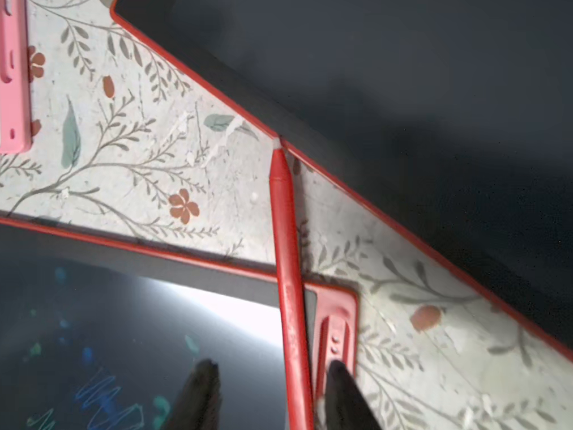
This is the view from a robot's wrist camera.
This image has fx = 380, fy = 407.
For the fingers to line up with the red stylus at (291, 302), the hand should shift 6 mm to the right.
Ignoring sideways offset, the red stylus at (291, 302) is ahead of the fingertips along the tool axis by 42 mm.
